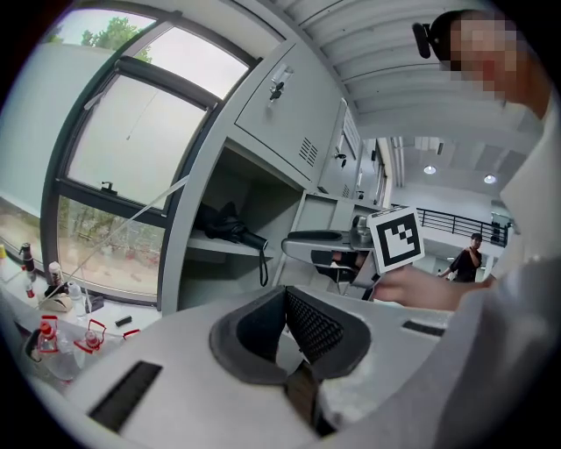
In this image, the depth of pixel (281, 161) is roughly 11.7 inches.
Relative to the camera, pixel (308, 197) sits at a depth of 14.7 inches.
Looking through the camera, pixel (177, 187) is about 18.3 inches away.
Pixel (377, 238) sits 5.0 inches from the camera.
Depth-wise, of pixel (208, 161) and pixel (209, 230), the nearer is pixel (208, 161).
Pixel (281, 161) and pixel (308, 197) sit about 5.1 inches from each other.
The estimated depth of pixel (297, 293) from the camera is 3.7 inches.
